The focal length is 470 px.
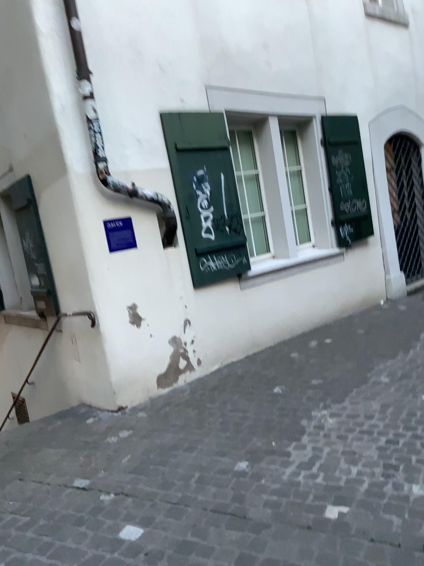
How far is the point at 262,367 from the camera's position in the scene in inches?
175

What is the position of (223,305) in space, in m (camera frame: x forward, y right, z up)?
(4.80, 0.12, -0.29)

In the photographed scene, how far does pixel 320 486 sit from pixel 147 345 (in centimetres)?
215

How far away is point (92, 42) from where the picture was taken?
153 inches

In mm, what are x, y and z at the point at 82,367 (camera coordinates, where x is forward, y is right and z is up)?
(4340, -1194, -832)

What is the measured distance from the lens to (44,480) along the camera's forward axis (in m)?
2.89

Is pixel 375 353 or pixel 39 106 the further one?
pixel 375 353

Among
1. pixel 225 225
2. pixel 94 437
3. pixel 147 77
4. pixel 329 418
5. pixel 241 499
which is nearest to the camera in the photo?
pixel 241 499

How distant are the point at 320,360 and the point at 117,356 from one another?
1.86m

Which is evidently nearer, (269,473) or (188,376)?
(269,473)

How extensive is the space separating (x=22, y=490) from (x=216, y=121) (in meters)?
3.68

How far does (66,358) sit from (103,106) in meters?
2.30

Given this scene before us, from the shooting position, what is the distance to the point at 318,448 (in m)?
2.78

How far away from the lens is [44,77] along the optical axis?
374 cm

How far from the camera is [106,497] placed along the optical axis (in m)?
2.56

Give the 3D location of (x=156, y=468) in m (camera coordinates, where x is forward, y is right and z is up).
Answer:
(2.80, -0.32, -1.14)

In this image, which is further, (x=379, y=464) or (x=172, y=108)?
(x=172, y=108)

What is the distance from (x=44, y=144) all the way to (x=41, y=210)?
2.04 feet

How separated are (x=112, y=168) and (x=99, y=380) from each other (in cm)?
189

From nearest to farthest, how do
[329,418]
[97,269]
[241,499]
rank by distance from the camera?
[241,499], [329,418], [97,269]

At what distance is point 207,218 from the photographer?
4668 mm

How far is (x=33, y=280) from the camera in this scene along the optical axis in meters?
4.62

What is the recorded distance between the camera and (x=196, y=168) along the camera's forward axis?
4.61 m
